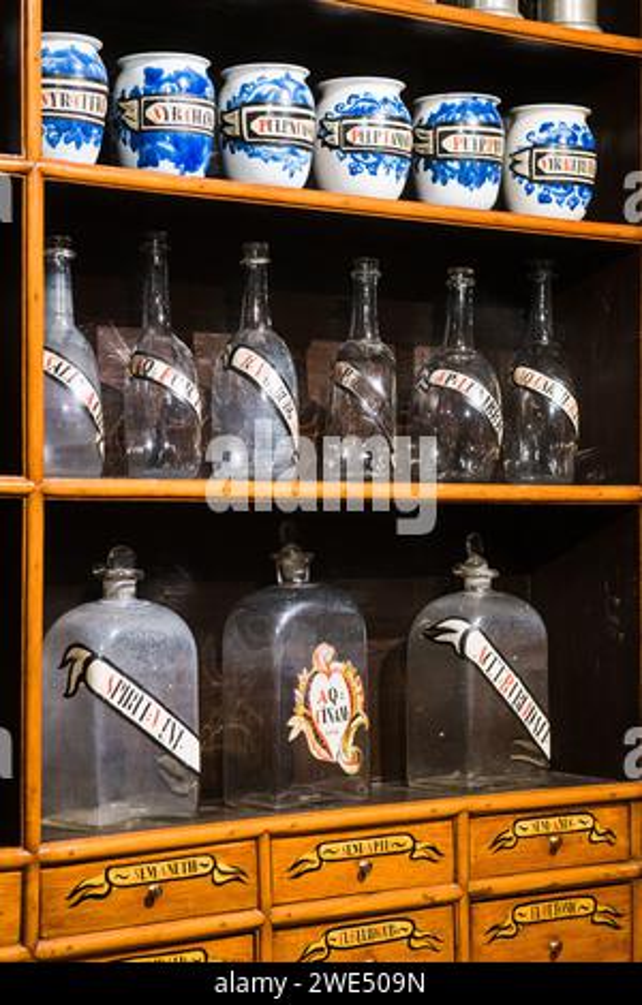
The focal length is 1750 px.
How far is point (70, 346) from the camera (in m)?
2.021
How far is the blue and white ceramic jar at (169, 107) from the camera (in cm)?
203.7
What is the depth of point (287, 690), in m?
2.186
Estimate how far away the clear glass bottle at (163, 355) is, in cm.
210.5
